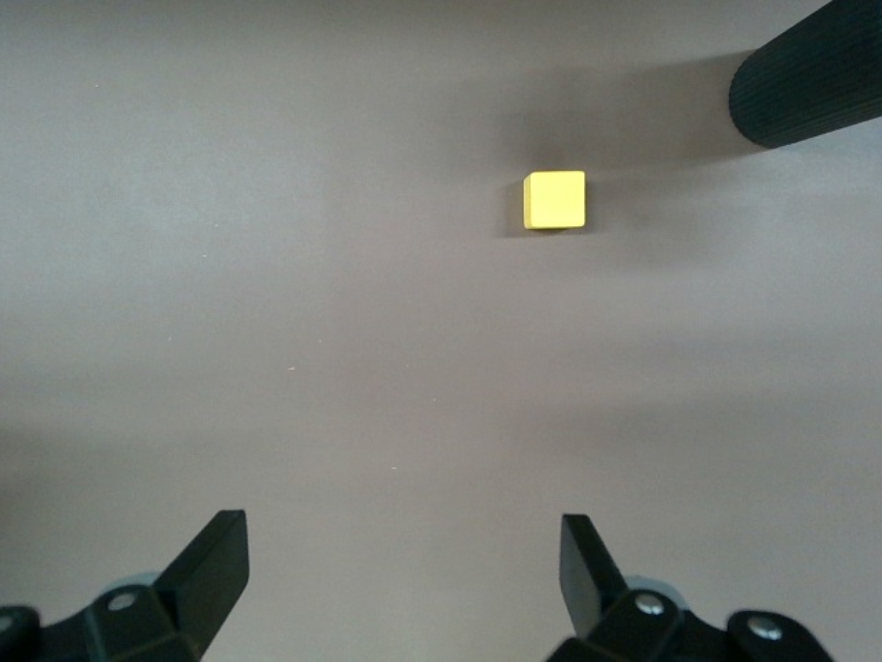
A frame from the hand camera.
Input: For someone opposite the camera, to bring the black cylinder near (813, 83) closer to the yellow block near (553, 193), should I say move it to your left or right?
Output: right
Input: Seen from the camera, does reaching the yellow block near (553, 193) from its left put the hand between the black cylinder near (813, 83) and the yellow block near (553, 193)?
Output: no
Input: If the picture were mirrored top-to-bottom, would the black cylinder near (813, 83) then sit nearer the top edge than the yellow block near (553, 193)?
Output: no
